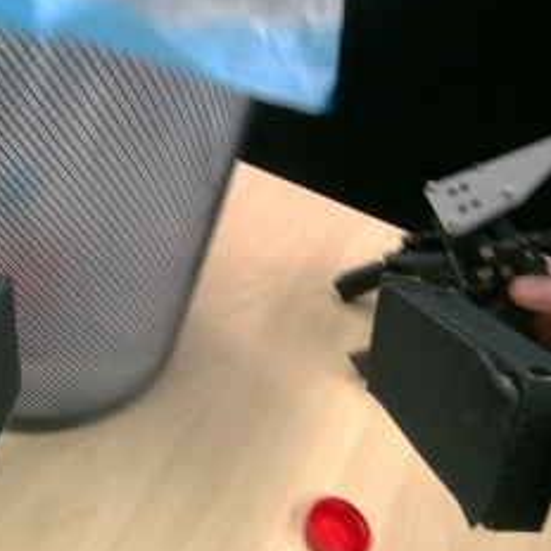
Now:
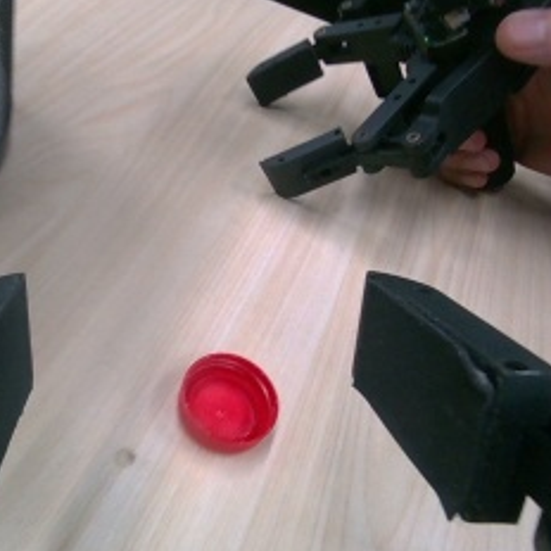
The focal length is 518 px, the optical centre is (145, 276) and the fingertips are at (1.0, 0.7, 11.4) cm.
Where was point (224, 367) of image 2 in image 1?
[333, 506]
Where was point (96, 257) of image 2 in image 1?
[239, 421]
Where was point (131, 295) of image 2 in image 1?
[265, 449]
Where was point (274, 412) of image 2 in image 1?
[368, 541]
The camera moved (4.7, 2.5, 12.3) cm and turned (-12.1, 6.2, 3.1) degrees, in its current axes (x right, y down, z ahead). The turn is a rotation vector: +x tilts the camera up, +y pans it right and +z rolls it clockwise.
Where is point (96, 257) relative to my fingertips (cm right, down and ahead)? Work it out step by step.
In image 1: (239, 421)
Lens distortion: small
Corrected for the turn = (239, 421) rotated by (12.1, -6.2, -3.1) degrees = (184, 303)
Disparity in x = 184 - 96 = 88 px
Pixels from centre = 184 - 145 = 39 px
Depth = (focal length × move right - pixels from centre × move ahead) / disparity = (518 × 4.7 - 39 × 12.3) / 88 = (2434.6 - 479.7) / 88 = 1954.9 / 88 = 22.2 cm
Right of the camera = (x - centre x) × depth / focal length = (96 - 145) × 22.2 / 518 = -2.1 cm
Down from the camera = (y - centre y) × depth / focal length = (257 - 276) × 22.2 / 518 = -0.8 cm
From the fingertips = (right, down, depth) - fingertips = (-2.1, -0.8, 22.2) - (1.0, 0.7, 11.4) = (-3.1, -1.5, 10.8) cm
Would the fingertips close on that exact spot? no
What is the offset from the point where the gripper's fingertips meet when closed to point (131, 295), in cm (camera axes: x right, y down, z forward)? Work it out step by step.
In image 1: (265, 449)
Lens distortion: small
Corrected for the turn = (265, 449) rotated by (12.1, -6.2, -3.1) degrees = (209, 327)
Disparity in x = 209 - 131 = 78 px
Pixels from centre = 209 - 145 = 64 px
Depth = (focal length × move right - pixels from centre × move ahead) / disparity = (518 × 4.7 - 64 × 12.3) / 78 = (2434.6 - 787.2) / 78 = 1647.4 / 78 = 21.1 cm
Right of the camera = (x - centre x) × depth / focal length = (131 - 145) × 21.1 / 518 = -0.6 cm
Down from the camera = (y - centre y) × depth / focal length = (295 - 276) × 21.1 / 518 = 0.8 cm
From the fingertips = (right, down, depth) - fingertips = (-0.6, 0.8, 21.1) - (1.0, 0.7, 11.4) = (-1.6, 0.1, 9.7) cm
Would the fingertips close on that exact spot? no
